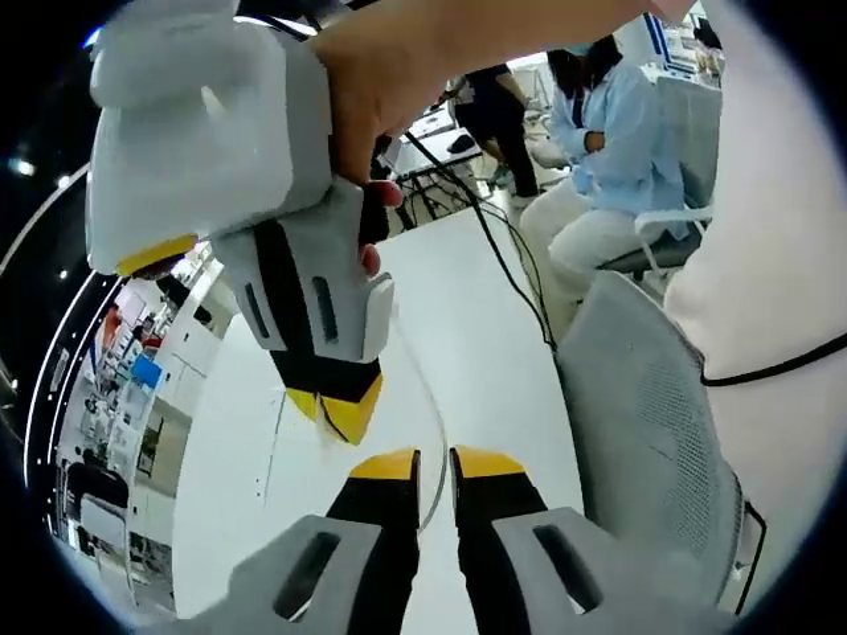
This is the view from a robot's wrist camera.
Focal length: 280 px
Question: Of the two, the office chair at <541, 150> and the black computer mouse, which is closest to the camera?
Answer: black computer mouse

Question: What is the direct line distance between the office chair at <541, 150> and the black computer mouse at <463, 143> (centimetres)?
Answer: 122.2

